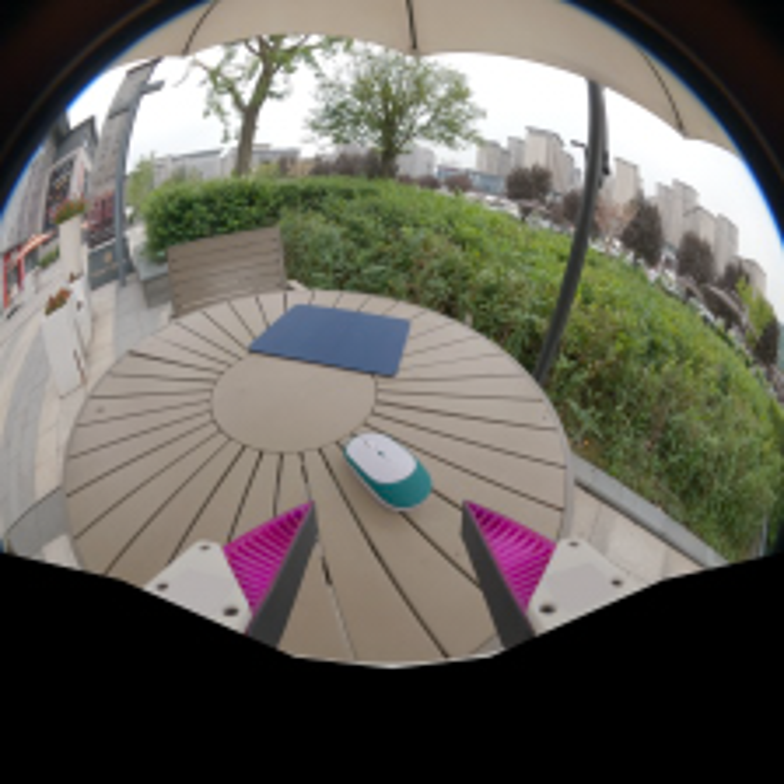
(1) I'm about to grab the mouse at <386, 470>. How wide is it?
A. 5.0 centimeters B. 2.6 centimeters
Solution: A
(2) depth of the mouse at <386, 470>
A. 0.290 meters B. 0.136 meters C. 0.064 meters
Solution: A
